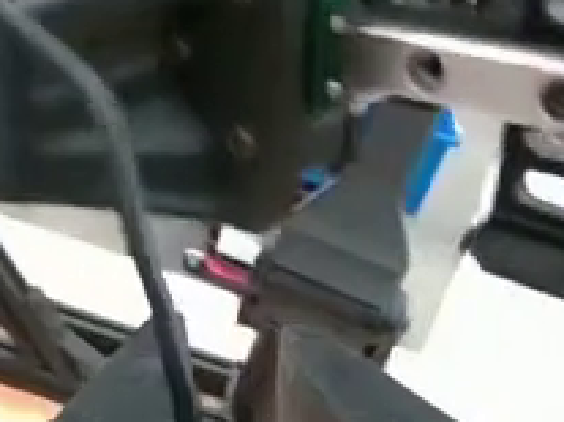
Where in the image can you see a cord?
[164, 300]

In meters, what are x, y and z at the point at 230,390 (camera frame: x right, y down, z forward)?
(-0.035, 0.114, 0.561)

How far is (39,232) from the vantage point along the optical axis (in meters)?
0.674

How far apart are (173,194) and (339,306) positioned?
361 millimetres

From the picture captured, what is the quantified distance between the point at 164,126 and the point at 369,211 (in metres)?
0.367

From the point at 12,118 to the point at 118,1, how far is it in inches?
0.82

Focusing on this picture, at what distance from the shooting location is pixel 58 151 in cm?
11.3

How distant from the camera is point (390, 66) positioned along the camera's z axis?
0.128m

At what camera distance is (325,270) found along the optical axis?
18.97 inches

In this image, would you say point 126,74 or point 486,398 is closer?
point 126,74

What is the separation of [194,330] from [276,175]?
1.677 feet

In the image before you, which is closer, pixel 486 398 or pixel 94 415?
pixel 94 415

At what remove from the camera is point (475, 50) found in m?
0.122

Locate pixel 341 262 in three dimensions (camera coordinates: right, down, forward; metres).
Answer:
(0.030, 0.028, 0.485)

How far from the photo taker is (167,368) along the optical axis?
89mm

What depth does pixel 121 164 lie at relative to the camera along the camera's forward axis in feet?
0.377

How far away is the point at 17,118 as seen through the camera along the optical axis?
0.354 ft

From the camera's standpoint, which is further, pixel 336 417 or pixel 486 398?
pixel 486 398
